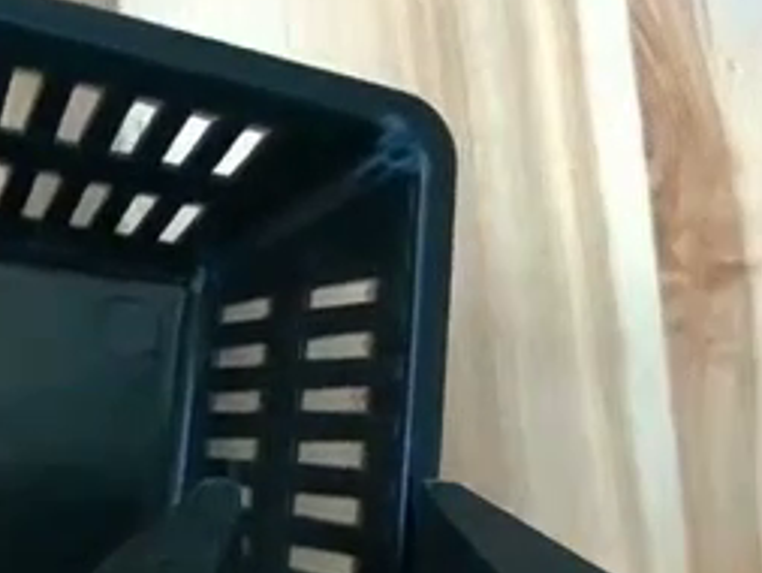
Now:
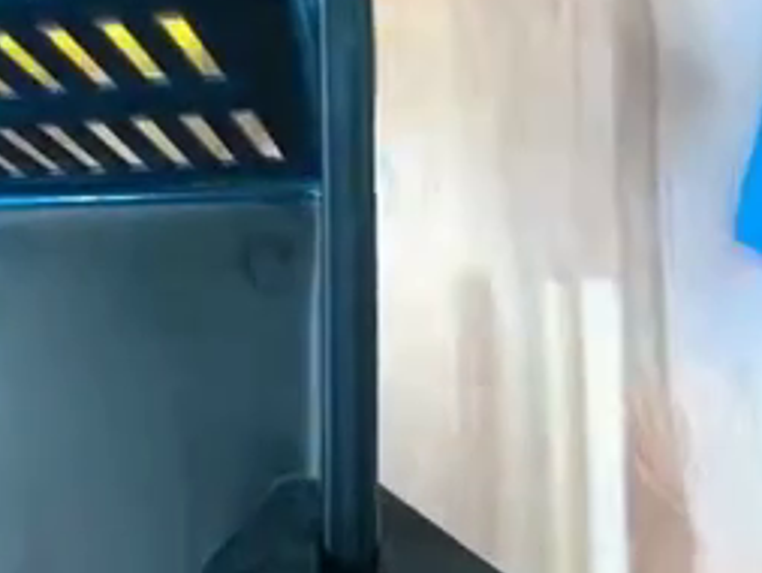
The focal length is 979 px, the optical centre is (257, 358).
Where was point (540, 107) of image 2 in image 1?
out of view
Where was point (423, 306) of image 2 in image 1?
out of view
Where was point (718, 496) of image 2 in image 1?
[757, 95]
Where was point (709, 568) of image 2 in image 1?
[754, 189]
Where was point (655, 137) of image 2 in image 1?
out of view
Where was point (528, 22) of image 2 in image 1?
out of view
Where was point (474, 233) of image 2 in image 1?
out of view
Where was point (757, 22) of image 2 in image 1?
out of view
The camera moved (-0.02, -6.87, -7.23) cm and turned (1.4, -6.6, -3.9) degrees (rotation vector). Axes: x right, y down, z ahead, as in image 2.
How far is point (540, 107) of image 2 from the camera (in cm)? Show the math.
Match in image 1: out of view, so can't triangulate
Estimated depth ~ 25.1 cm
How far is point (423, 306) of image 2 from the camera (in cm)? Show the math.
Match in image 1: out of view, so can't triangulate
Estimated depth ~ 24.5 cm
